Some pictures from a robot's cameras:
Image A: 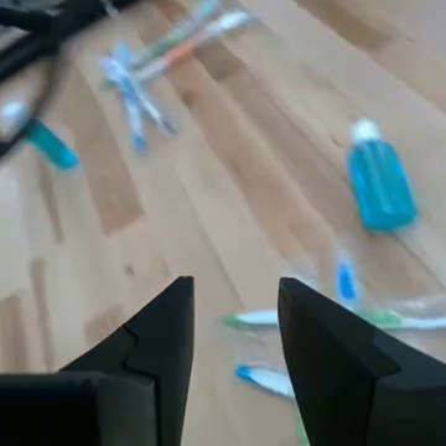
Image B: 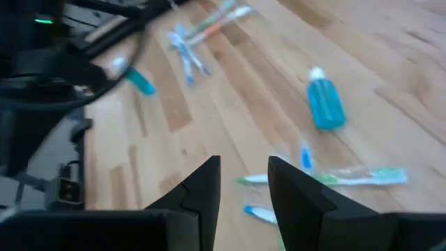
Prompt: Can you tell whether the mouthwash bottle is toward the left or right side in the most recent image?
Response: right

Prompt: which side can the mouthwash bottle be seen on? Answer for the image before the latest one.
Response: right

